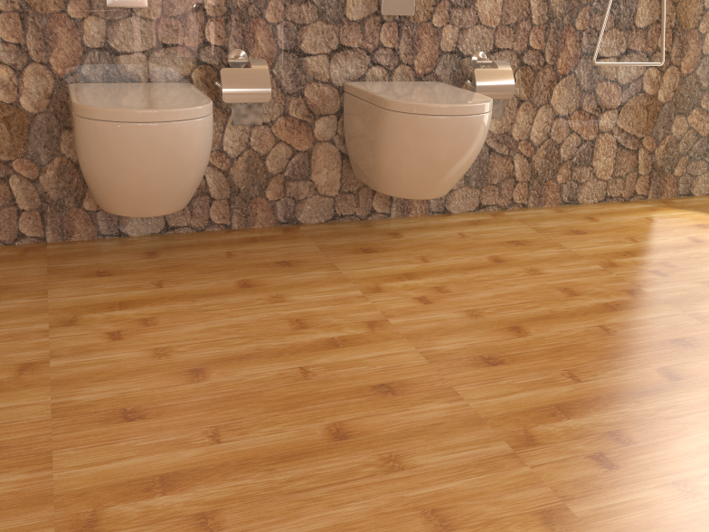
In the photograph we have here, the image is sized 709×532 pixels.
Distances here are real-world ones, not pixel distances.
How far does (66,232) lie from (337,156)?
934 mm

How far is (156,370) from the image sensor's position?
6.00 ft

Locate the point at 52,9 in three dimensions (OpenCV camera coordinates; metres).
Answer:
(-0.88, -0.75, 2.37)

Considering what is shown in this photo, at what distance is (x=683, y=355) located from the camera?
1986mm

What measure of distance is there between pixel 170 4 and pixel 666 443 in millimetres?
1879

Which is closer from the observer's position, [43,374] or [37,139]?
[43,374]

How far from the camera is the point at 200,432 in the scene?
5.23 ft

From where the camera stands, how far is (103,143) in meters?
2.10

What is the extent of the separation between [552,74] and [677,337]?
4.29 ft

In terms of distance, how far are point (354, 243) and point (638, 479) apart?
1424 millimetres

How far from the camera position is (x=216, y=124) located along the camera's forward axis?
104 inches

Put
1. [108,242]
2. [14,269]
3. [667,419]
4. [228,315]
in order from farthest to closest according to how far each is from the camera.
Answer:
1. [108,242]
2. [14,269]
3. [228,315]
4. [667,419]

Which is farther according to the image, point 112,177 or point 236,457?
point 112,177

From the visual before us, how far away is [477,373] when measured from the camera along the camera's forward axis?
6.11ft

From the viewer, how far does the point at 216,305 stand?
86.1 inches

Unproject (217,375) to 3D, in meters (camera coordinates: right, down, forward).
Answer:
(-0.31, 0.24, 1.82)

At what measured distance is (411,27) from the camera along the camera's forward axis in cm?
276

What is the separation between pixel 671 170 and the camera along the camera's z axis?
3.37 metres

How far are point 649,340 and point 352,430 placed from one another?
2.96ft

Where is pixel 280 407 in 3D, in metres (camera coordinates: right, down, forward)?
(-0.15, 0.30, 1.69)

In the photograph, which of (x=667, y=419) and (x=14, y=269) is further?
(x=14, y=269)

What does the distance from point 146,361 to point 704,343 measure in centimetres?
140

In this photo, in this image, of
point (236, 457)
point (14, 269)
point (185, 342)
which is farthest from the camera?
point (14, 269)
